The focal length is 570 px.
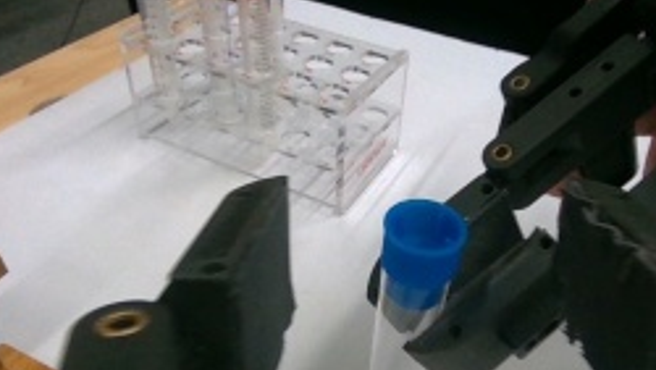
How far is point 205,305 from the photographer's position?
7.6cm

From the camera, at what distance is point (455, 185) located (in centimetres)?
36.0

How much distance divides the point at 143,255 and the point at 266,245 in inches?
9.33

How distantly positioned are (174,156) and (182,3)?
0.300m

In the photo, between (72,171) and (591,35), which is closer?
(591,35)

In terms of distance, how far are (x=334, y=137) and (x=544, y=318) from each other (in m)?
0.197

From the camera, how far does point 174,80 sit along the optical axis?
35.5cm

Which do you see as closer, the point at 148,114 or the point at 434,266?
the point at 434,266

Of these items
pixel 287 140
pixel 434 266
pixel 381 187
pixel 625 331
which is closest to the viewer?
pixel 625 331

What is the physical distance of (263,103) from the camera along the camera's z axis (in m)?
0.324

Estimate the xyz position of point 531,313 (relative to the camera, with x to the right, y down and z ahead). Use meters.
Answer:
(0.046, 0.029, 0.124)

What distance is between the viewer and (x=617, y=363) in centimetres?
7.6

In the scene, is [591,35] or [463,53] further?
[463,53]

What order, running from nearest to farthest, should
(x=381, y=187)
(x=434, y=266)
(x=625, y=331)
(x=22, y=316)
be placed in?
(x=625, y=331), (x=434, y=266), (x=22, y=316), (x=381, y=187)

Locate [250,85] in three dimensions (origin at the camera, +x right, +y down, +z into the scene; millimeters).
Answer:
(-42, -55, 320)

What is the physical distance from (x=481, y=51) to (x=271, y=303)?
1.527ft

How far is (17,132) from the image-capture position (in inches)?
15.49

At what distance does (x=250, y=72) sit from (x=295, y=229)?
91mm

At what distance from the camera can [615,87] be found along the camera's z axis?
0.461 feet

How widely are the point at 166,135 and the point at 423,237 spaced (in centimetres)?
30.5

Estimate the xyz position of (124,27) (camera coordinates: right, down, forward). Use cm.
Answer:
(-19.5, -15.2, 57.1)

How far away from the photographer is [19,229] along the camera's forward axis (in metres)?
0.321

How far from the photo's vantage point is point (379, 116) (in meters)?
0.343
